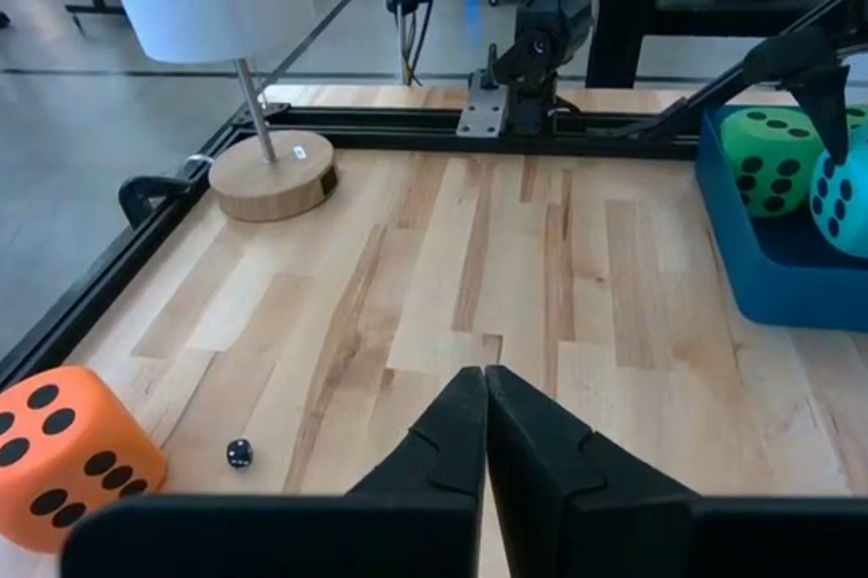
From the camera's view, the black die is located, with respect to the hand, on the left.
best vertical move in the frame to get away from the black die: up
